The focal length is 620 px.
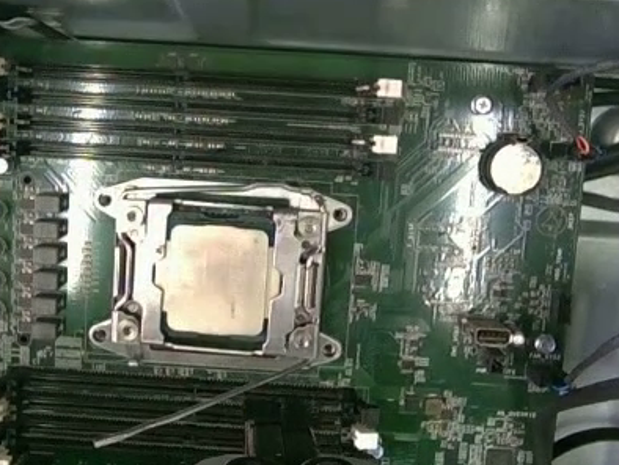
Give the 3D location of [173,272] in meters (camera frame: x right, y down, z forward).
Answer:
(-0.054, 0.016, 0.246)

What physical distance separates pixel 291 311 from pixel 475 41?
4.79 inches

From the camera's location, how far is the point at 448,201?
0.26 metres

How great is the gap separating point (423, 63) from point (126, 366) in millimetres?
174

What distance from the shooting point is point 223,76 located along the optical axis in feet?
0.79

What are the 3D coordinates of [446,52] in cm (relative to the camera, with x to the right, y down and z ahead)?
(5.1, -6.7, 23.2)

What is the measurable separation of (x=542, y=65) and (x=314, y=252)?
11.4 centimetres

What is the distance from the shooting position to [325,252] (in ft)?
0.84

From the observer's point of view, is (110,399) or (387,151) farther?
(110,399)

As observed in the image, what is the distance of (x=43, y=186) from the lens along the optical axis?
0.24 meters

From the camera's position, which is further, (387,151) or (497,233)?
(497,233)

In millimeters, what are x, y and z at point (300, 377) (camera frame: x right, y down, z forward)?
(-4, 60, 265)

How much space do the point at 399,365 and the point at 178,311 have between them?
0.311 ft

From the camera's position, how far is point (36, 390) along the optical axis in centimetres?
25.3

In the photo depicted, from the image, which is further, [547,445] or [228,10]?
[547,445]

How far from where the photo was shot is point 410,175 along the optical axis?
10.06 inches

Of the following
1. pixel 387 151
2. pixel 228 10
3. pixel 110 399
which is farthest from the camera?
pixel 110 399

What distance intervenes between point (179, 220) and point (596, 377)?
19.5cm

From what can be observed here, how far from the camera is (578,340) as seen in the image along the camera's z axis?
0.29m

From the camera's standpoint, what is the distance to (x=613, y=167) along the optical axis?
271 millimetres

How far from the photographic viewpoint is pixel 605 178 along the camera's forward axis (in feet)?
0.92

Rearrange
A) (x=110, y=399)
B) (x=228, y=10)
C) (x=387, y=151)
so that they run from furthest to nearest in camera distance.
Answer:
(x=110, y=399), (x=387, y=151), (x=228, y=10)

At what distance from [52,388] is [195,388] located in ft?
0.20
